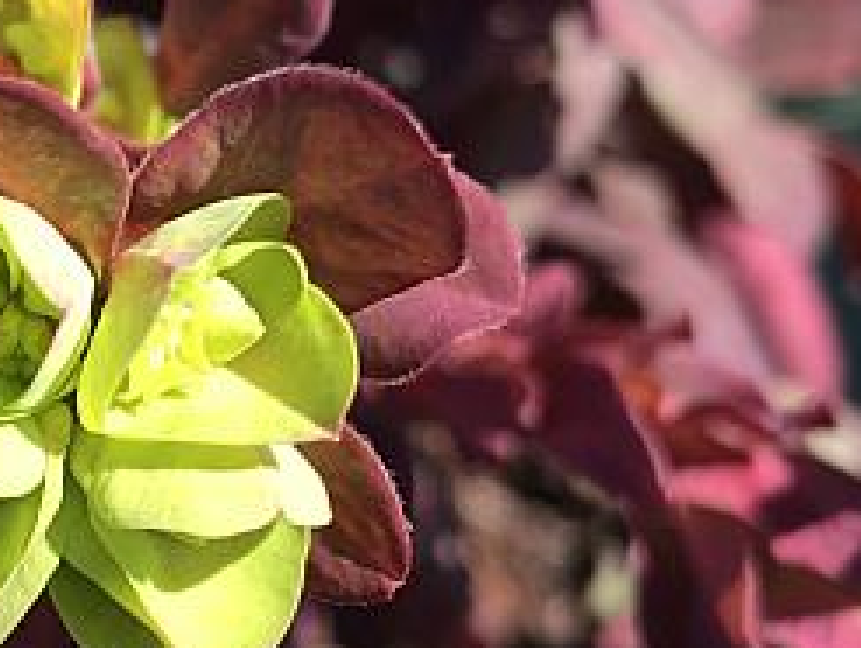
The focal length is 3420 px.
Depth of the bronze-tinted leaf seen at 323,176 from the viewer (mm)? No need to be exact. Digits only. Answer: 210
